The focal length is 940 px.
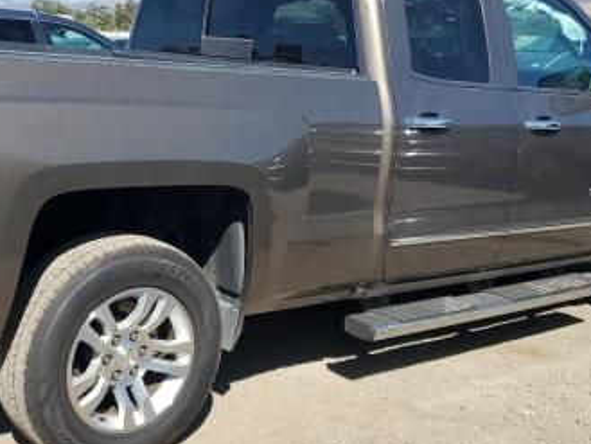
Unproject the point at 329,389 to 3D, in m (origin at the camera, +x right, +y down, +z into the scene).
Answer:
(0.16, 0.78, 4.43)

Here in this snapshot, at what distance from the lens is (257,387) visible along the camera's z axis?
438cm

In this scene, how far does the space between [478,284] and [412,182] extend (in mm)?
1165

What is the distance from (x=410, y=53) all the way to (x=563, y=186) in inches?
52.3

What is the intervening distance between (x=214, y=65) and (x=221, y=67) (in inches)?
1.2

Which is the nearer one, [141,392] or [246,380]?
[141,392]

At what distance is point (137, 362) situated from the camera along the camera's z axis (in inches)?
134

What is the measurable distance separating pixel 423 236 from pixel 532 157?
0.83 metres

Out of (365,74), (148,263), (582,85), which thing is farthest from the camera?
(582,85)

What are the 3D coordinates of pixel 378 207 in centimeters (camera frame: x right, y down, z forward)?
(34, -6, 402)

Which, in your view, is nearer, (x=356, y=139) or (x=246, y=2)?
(x=356, y=139)

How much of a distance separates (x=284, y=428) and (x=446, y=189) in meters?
1.29

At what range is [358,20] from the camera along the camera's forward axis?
4.07 metres

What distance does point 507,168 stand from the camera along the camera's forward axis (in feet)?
15.1

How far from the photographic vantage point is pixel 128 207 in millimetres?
3585

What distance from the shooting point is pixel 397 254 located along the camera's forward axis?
420 centimetres

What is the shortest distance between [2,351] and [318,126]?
1475 mm

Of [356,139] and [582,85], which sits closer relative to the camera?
[356,139]

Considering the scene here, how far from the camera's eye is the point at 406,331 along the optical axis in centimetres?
416

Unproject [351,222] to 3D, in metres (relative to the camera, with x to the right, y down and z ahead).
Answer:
(0.23, 0.00, 3.93)

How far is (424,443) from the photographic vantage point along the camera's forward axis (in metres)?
3.92

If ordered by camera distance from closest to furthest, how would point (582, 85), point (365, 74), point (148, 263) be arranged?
point (148, 263) < point (365, 74) < point (582, 85)

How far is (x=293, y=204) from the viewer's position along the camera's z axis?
3692 mm
